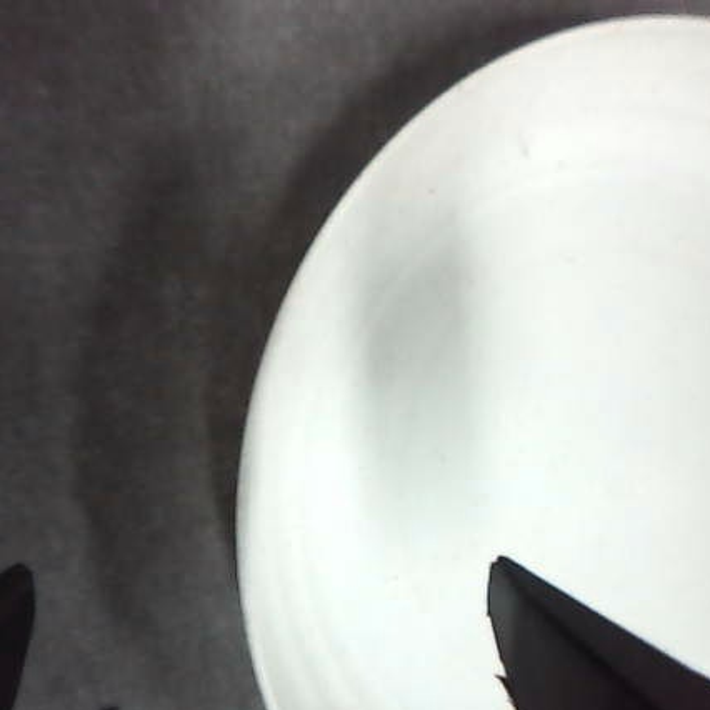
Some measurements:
Input: Need the left-right offset of the white plate @ (534, 434) wrt the fingertips.
[A] right: 63 millimeters
[B] left: 63 millimeters
Output: A
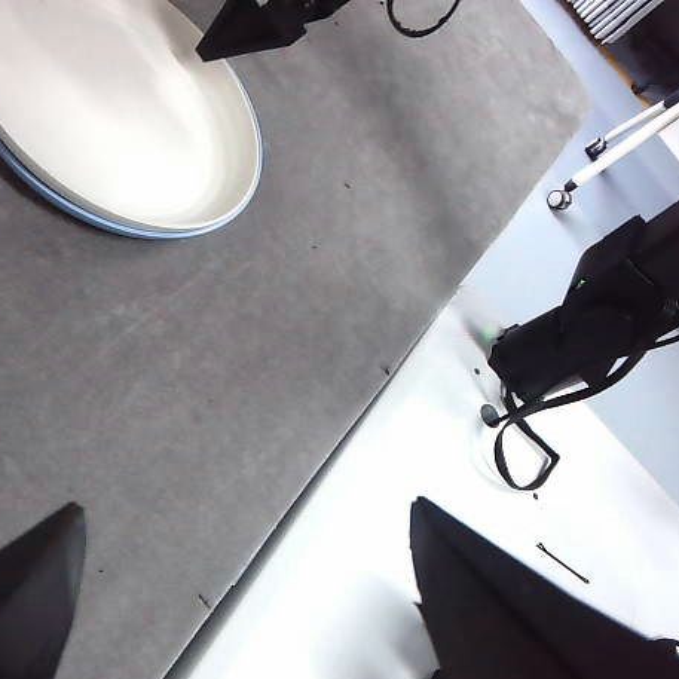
Input: Need the left-right offset of the plates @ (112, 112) wrt the fingertips.
[A] left: 92 millimeters
[B] right: 92 millimeters
Output: A
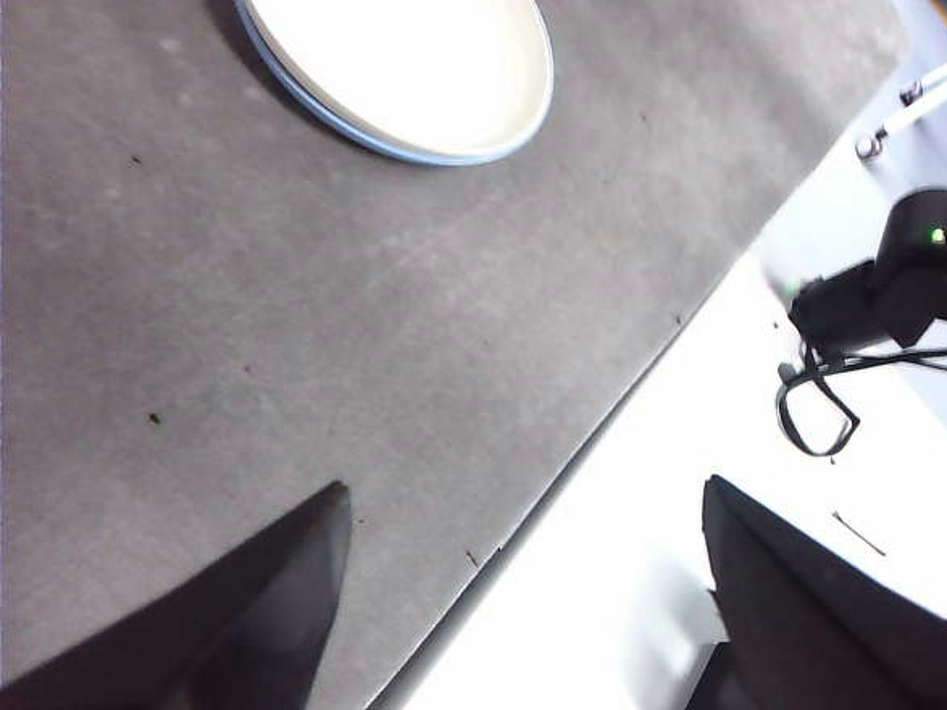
Input: Need the left-right offset of the green led @ (930, 267) wrt the fingertips.
[A] left: 244 millimeters
[B] right: 244 millimeters
Output: B
